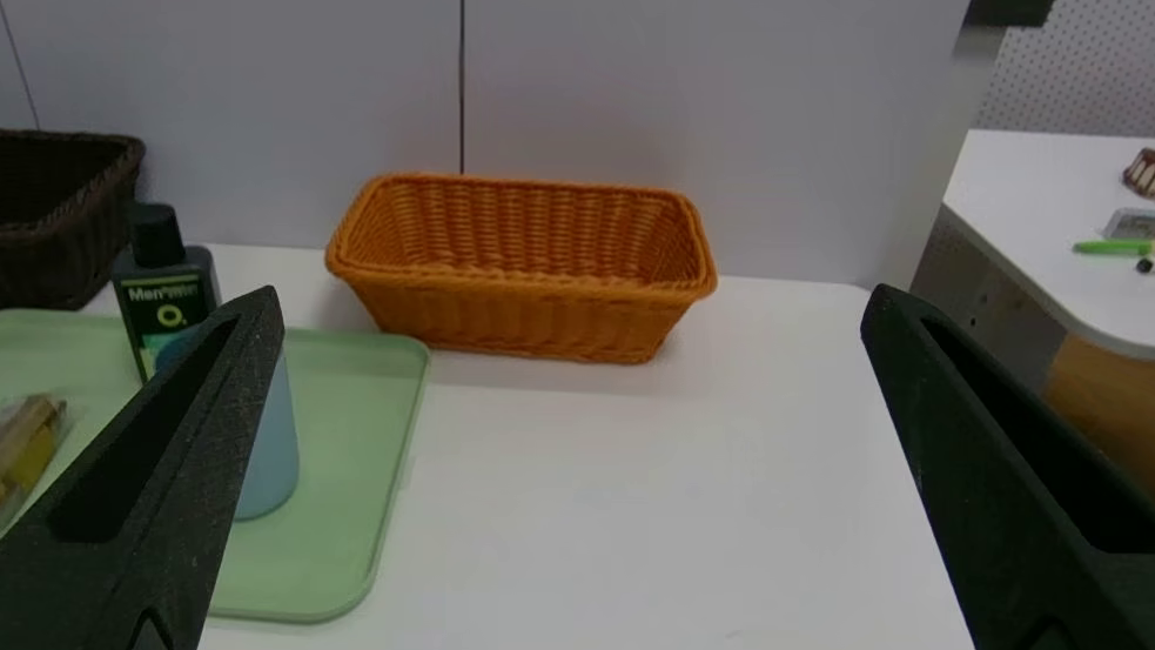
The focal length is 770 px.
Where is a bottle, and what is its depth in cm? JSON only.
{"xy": [161, 269], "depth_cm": 51.0}
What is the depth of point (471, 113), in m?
0.68
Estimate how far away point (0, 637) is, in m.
0.06
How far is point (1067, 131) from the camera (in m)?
1.33
